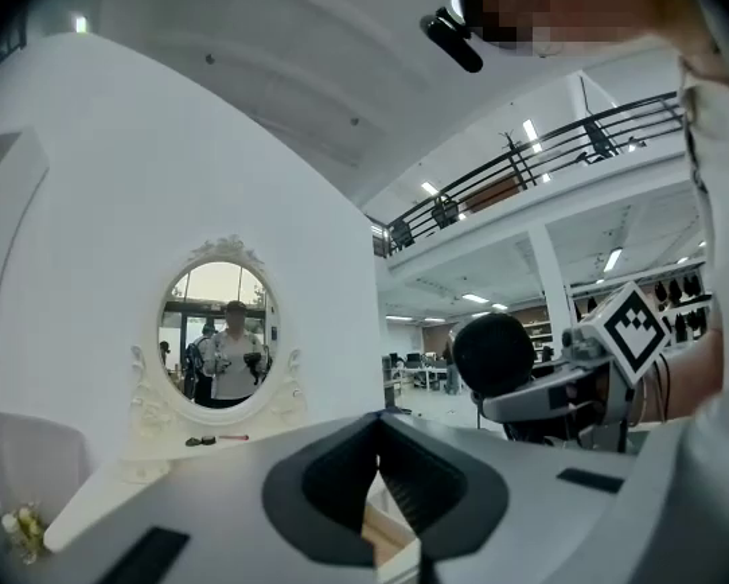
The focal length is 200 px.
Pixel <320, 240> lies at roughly 41 inches from the camera.
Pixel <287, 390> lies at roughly 29 inches from the camera.
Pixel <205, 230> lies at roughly 27 inches from the camera.
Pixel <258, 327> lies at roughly 30 inches from the camera.
